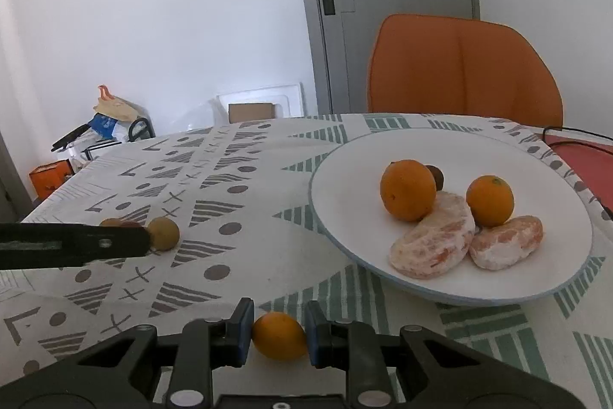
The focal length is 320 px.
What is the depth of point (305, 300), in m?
0.19
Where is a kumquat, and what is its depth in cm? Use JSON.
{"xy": [280, 335], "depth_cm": 12.2}
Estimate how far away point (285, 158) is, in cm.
34.2
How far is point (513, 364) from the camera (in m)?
0.13
